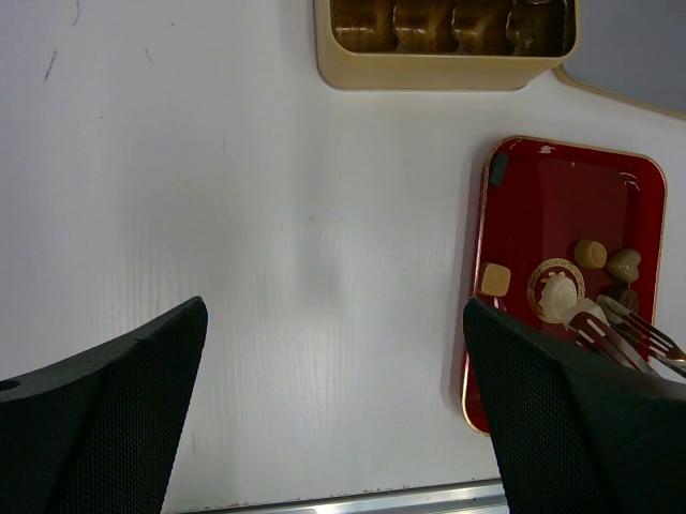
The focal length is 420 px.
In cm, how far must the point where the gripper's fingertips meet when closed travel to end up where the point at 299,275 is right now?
17.3

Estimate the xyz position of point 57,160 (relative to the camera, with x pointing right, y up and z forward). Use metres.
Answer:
(-0.199, 0.069, 0.289)

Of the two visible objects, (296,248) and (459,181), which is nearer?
(296,248)

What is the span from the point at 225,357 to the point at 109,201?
0.138 m

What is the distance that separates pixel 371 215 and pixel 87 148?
0.209m

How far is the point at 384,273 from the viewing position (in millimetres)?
331

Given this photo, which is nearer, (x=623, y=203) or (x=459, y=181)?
(x=459, y=181)

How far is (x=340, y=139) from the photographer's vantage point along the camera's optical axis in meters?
0.323

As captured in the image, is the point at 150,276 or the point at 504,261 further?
the point at 504,261

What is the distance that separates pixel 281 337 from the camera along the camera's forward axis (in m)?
0.318

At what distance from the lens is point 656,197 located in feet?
1.165

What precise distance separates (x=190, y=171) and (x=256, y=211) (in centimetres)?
5.5

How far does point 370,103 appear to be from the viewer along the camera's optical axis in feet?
1.071

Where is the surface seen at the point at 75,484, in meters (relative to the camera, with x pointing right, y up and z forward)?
(-0.049, -0.042, 0.077)

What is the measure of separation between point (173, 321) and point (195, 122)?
0.739 feet

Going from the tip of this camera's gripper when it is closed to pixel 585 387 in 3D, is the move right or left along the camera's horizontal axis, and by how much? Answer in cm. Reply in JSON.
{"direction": "right", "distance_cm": 4.8}

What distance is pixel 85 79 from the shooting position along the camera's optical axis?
291 millimetres

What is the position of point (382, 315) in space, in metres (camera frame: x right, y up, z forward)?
(0.030, -0.044, 0.331)

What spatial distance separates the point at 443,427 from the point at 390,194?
0.194 m

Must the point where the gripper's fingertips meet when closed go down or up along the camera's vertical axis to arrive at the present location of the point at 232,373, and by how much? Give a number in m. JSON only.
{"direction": "down", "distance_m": 0.066}

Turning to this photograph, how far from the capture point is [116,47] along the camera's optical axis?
0.966 feet

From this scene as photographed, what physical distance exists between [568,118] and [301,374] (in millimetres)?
308

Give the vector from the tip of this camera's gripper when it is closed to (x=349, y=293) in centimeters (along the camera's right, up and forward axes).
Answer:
(0.8, -0.9, 17.7)

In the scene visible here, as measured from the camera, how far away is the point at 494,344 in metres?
0.122

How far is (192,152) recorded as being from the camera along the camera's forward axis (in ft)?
0.998
